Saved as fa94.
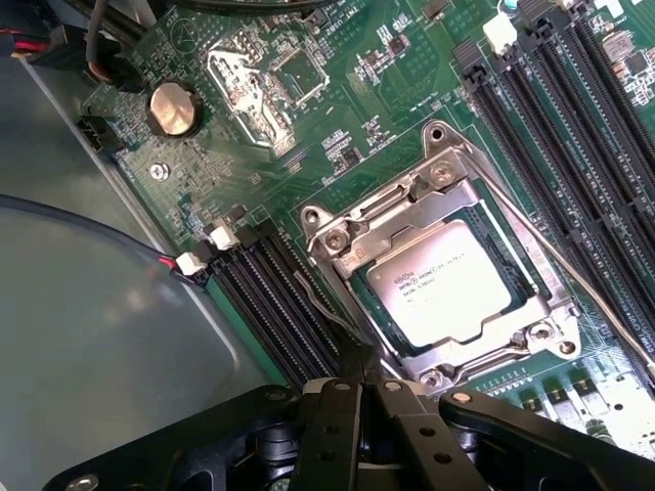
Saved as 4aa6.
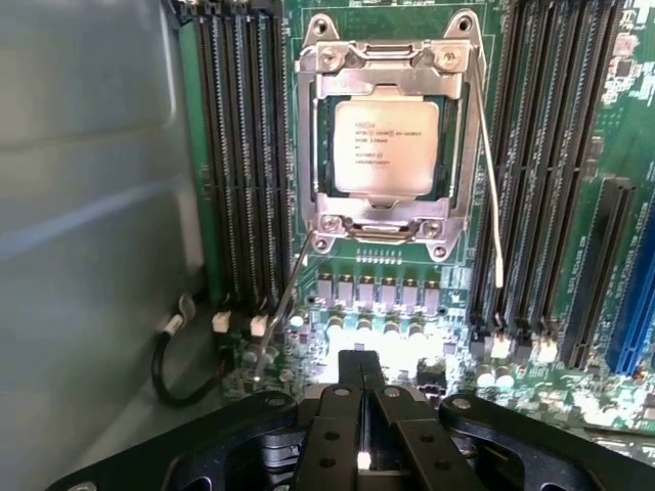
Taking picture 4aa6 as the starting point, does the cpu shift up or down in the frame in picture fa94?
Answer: down
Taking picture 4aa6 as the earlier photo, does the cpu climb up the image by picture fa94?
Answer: no
